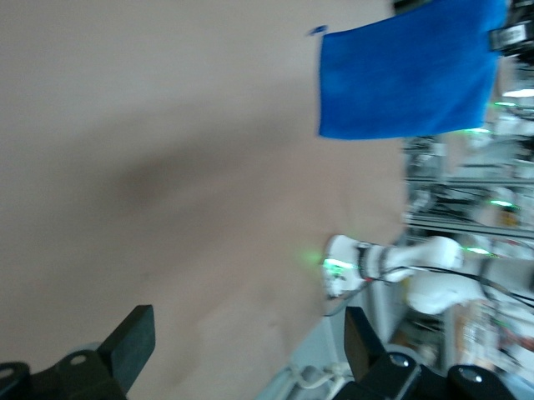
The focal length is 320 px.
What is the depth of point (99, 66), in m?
0.580
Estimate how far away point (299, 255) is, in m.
1.039
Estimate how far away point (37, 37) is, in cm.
51.3
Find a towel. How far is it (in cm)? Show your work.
Position in the image: (410, 74)
Opposite edges: (319, 70), (496, 70)
Size in pixels = 496 − 319 = 177 px
True size ≈ 22.3 cm
Distance from the camera = focal length × true size ÷ size in pixels = 320 × 22.3 ÷ 177 = 40.3 cm
